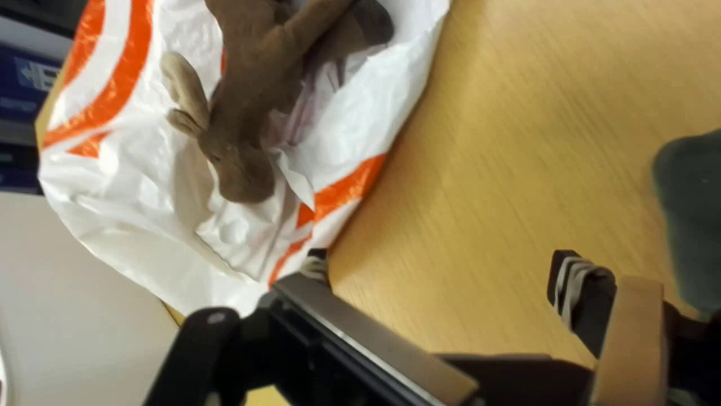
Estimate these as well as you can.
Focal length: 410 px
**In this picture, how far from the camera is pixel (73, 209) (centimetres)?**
Looks like 32.3 centimetres.

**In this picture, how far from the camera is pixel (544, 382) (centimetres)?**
Looks like 8.6 centimetres.

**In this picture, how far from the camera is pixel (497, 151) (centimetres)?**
Looks like 25.6 centimetres.

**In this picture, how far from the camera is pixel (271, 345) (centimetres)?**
Looks like 11.0 centimetres.

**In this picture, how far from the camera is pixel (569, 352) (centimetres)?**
Looks like 22.7 centimetres.

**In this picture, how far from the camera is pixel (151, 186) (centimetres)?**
Looks like 31.0 centimetres.

